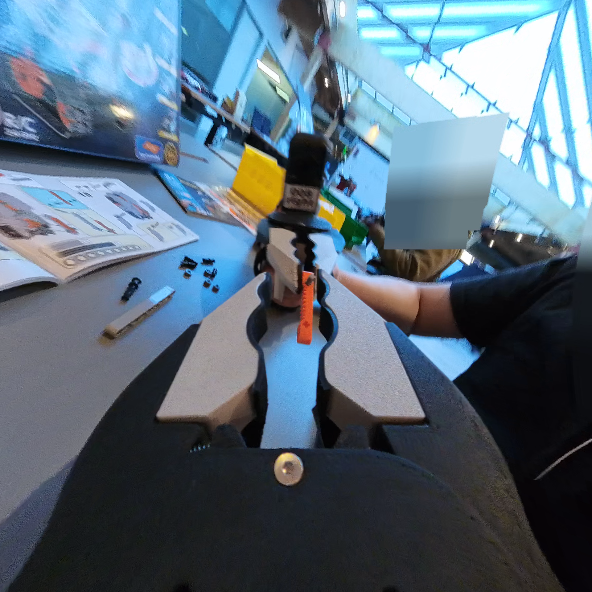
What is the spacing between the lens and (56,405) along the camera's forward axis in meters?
0.123

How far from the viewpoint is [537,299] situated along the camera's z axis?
0.326 meters

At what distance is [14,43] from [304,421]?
0.395 metres

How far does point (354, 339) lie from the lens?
0.086 metres

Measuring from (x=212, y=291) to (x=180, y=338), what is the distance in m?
0.185

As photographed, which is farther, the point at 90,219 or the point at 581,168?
the point at 581,168

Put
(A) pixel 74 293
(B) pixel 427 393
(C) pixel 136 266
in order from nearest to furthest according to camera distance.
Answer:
(B) pixel 427 393
(A) pixel 74 293
(C) pixel 136 266

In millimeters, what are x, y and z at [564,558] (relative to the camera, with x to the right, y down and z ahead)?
(187, 183, 173)

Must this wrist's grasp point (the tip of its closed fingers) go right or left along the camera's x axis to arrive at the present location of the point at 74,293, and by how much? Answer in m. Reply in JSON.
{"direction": "left", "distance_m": 0.154}

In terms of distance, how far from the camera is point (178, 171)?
0.488m

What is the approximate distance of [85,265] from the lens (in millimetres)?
184

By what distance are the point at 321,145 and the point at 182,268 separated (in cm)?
19.0

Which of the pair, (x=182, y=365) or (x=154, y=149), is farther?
(x=154, y=149)

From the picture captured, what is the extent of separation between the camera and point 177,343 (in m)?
0.086

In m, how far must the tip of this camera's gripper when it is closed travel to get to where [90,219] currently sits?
0.213

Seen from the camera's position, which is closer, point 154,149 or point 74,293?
point 74,293

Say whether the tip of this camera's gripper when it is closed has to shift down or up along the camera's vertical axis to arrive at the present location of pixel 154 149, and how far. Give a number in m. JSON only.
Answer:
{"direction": "up", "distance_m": 0.204}

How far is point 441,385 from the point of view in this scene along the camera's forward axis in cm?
7.1

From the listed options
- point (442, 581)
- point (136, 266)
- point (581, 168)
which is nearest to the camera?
point (442, 581)

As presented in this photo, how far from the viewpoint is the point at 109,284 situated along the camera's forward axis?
0.195 metres

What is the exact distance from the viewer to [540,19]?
422.0 cm

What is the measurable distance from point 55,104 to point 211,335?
1.065ft

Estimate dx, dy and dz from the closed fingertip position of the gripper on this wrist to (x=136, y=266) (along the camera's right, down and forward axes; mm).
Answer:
(-145, -12, 74)

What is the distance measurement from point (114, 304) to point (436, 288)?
458 mm

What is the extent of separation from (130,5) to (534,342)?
59.3 centimetres

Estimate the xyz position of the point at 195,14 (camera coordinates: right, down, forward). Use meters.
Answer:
(-1.643, -4.598, 4.054)

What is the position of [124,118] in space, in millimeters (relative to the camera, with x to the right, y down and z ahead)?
(-216, -223, 313)
